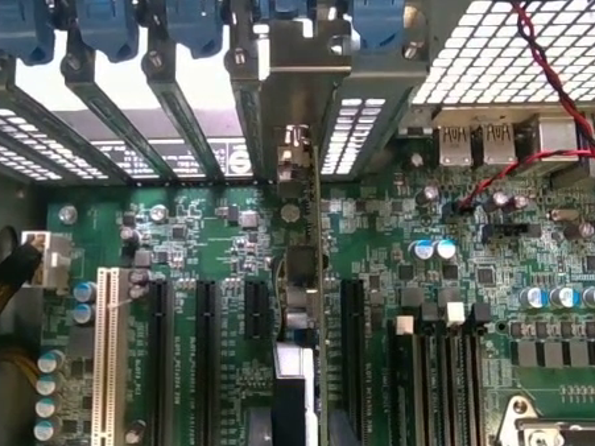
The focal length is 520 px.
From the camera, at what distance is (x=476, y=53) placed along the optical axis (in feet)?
0.52

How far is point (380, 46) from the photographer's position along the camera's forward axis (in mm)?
120

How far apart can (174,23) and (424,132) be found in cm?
12.7

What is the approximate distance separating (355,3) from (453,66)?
2.68 inches

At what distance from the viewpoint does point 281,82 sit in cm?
12.8

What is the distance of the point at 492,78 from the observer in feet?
0.59

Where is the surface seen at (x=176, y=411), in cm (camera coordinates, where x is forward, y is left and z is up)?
(21.5, 5.1, -7.9)

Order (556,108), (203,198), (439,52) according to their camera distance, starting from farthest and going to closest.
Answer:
(203,198)
(556,108)
(439,52)

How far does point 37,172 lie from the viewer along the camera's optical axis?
20.2cm

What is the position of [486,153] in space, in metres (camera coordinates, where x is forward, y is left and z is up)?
(0.221, -0.078, 0.029)

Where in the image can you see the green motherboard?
(191, 232)

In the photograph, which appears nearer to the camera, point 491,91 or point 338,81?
point 338,81

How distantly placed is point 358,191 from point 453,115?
5.1cm

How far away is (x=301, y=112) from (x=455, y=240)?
0.369 ft

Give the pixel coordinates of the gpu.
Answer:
(292, 312)

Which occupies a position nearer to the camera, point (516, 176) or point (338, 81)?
point (338, 81)

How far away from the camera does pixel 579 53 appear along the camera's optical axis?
162 millimetres

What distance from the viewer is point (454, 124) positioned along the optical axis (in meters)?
0.22

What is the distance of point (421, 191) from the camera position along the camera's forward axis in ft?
0.75
